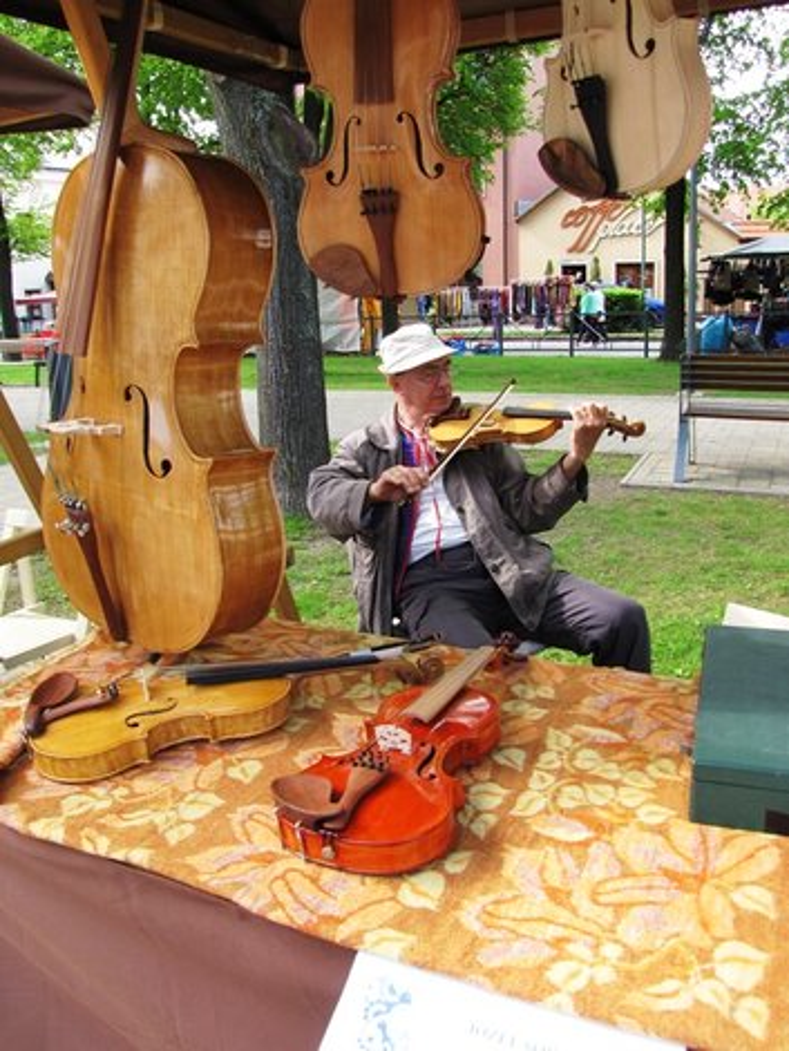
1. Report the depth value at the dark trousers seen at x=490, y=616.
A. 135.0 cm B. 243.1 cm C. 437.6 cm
C
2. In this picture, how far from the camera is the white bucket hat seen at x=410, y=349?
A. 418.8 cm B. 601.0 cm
A
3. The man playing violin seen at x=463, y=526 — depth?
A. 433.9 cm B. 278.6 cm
A
